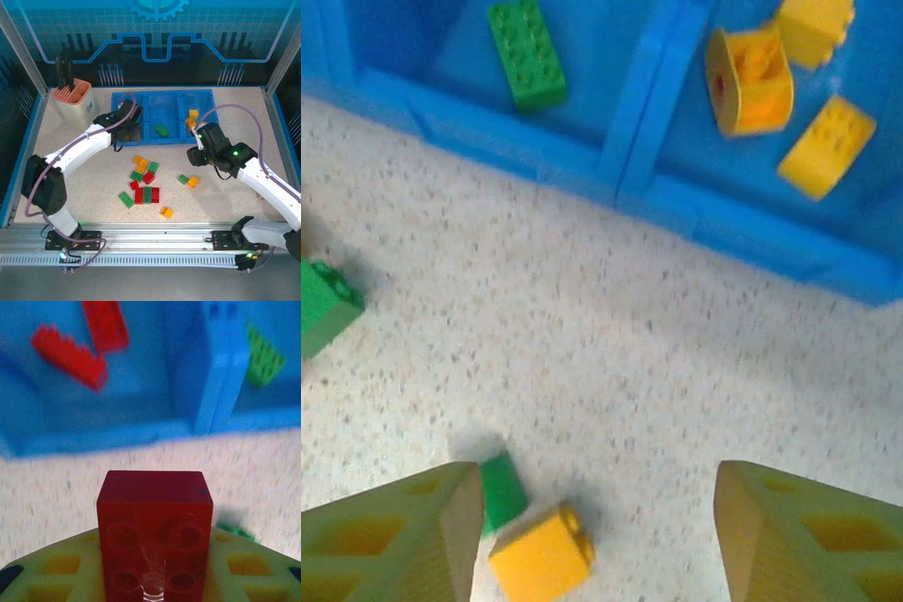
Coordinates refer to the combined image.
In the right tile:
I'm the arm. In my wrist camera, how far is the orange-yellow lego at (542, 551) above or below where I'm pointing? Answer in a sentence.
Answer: The vertical component of the orange-yellow lego at (542, 551)'s offset from the gripper axis, in the wrist image, is 13.3 centimetres down.
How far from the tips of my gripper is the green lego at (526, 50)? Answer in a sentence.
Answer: From the end effector fingertips to the green lego at (526, 50) it is 27.2 centimetres.
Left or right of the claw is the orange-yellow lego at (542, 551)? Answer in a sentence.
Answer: The side of the gripper that the orange-yellow lego at (542, 551) is on is the left.
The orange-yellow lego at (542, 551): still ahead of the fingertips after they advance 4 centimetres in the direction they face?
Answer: yes
